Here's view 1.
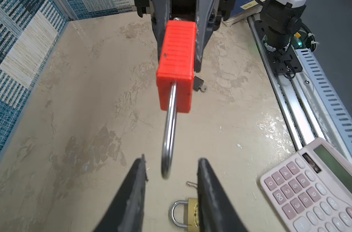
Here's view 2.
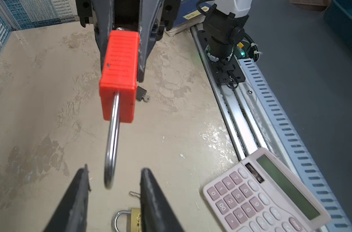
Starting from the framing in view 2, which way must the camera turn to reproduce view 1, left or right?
left
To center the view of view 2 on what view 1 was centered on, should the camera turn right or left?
left
